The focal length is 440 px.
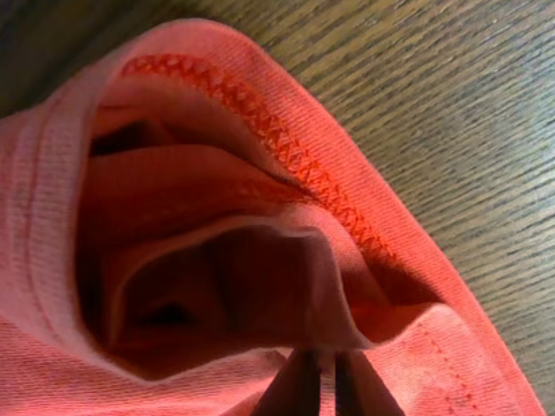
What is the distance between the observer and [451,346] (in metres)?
0.098

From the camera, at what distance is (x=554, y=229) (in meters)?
0.086

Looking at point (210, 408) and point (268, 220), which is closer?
point (268, 220)

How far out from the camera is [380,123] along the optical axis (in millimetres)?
84

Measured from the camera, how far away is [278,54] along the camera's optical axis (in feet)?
0.270

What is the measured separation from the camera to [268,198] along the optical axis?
3.44 inches

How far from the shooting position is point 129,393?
110 mm

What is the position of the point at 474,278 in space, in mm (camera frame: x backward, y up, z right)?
(-95, -16, 45)

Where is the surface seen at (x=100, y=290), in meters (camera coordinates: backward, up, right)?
(-0.094, -0.017, -0.036)

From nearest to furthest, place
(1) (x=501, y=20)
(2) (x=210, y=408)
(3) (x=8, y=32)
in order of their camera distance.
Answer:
(1) (x=501, y=20) < (3) (x=8, y=32) < (2) (x=210, y=408)

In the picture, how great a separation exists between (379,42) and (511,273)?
5.8 centimetres

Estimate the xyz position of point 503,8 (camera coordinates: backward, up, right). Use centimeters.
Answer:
(-7.0, 3.4, 3.9)

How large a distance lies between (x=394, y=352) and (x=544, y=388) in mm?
44

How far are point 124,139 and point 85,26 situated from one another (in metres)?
0.023

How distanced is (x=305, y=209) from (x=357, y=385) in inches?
1.35

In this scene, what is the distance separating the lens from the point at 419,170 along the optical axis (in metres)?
0.086

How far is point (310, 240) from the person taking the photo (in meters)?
0.089

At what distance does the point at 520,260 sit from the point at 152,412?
0.100 metres

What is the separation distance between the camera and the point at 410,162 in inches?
3.39

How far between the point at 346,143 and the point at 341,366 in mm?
43

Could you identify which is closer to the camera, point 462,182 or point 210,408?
point 462,182

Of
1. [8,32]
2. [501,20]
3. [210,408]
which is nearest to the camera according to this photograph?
[501,20]
